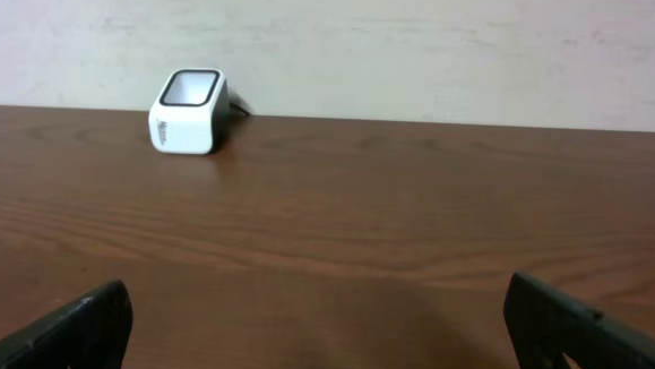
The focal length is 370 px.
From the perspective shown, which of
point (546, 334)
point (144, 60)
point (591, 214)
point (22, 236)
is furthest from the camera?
point (144, 60)

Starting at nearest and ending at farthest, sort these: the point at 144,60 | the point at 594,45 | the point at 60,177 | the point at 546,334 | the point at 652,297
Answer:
the point at 546,334
the point at 652,297
the point at 60,177
the point at 594,45
the point at 144,60

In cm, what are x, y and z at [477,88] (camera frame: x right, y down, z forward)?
(22.3, -14.2, 54.9)

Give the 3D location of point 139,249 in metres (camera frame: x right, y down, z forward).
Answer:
(-0.175, 0.061, 0.334)

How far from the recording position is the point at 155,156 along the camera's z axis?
1.573 ft

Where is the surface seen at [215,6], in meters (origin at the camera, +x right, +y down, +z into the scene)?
(-0.161, -0.256, 0.514)

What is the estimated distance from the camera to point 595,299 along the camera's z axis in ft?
0.969

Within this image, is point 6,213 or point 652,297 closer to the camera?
point 652,297

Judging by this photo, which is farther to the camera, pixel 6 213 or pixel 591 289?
pixel 6 213

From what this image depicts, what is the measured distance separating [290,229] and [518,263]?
209 millimetres

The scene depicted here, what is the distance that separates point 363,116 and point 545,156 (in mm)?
259

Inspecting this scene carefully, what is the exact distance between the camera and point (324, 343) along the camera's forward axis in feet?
0.848

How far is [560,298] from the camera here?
0.080 m

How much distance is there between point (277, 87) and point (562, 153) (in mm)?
415

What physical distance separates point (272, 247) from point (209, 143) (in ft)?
0.651

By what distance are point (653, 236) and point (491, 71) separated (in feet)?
0.931

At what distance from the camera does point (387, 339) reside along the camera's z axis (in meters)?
0.263

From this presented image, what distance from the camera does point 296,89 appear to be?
1.872 feet

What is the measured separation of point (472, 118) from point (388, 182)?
0.755 ft

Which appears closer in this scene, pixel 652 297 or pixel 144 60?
pixel 652 297

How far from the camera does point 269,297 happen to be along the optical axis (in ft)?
0.957

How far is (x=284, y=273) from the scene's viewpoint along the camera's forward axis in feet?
1.026

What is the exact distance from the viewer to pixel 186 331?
0.264 metres
